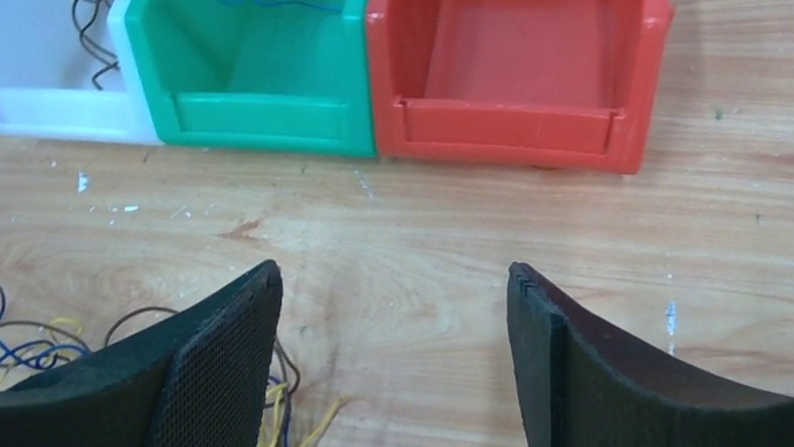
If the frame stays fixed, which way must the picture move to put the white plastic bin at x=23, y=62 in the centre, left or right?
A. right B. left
A.
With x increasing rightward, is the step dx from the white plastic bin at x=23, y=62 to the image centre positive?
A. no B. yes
B.
